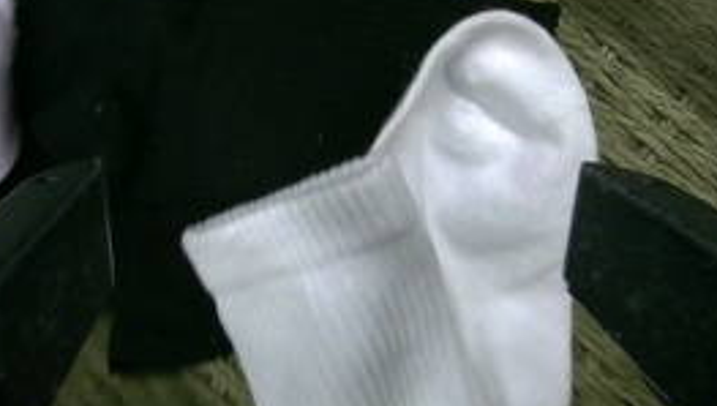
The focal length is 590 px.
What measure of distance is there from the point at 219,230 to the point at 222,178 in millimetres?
26

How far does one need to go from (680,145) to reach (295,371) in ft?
0.426

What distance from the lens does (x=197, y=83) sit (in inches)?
6.74

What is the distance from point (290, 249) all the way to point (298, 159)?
35 millimetres

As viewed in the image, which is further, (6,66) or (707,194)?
(707,194)

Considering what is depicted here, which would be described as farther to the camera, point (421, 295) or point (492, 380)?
point (492, 380)

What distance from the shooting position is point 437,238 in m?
0.168

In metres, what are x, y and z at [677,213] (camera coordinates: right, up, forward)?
(0.041, -0.001, 0.083)

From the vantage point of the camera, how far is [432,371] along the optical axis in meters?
0.170

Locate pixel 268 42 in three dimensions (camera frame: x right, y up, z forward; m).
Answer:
(-0.027, 0.048, 0.171)

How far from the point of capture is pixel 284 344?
16.2 cm

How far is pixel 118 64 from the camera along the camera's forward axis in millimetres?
165

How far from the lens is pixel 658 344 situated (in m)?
0.084

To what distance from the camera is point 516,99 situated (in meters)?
0.152

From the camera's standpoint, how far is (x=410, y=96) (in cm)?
14.7

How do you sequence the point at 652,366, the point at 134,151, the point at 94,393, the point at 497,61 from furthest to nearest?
the point at 94,393, the point at 134,151, the point at 497,61, the point at 652,366

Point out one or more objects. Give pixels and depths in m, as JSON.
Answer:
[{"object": "white sock", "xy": [432, 279], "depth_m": 0.157}, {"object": "black sock", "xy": [254, 85], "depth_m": 0.172}]

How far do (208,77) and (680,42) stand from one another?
0.139m
